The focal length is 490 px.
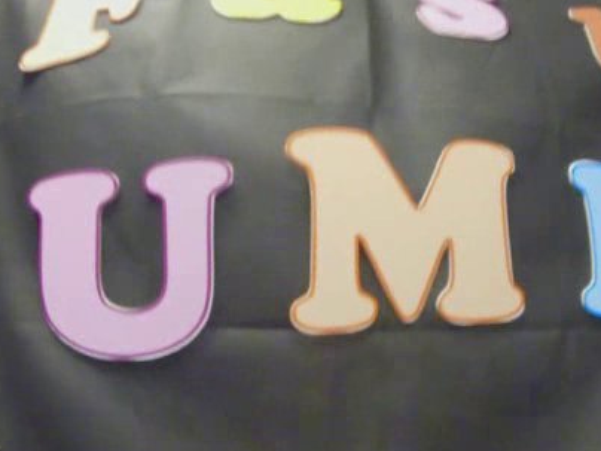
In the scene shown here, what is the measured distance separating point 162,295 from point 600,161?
0.721m

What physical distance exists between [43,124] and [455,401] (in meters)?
0.774

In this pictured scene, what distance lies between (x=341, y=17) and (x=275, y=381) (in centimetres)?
65.4

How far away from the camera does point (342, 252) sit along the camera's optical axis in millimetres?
601

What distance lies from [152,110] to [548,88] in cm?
63.2

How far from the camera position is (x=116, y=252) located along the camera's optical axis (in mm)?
632

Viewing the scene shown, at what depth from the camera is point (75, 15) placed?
0.744 m

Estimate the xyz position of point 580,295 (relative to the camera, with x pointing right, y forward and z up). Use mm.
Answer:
(419, 639, -101)

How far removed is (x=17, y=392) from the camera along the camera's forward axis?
1.955 feet

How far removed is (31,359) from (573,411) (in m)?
0.812

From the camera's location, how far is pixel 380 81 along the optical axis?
70.2cm

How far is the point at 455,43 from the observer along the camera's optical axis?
744 millimetres

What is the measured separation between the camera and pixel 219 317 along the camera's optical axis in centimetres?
59.6

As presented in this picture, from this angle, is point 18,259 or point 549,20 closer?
point 18,259

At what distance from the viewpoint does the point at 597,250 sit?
25.86 inches

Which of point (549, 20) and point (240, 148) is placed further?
point (549, 20)

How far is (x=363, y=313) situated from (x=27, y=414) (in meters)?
0.517

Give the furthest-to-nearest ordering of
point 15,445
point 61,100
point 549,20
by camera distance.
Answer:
point 549,20
point 61,100
point 15,445

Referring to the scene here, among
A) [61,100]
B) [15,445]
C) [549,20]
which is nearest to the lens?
[15,445]

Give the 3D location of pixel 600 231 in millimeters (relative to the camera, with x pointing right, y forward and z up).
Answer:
(465, 666, 13)

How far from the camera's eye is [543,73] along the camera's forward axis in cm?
74.5

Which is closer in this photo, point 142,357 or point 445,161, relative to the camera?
point 142,357

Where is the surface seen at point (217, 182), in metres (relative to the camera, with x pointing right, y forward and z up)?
(-0.107, 0.630, 0.067)
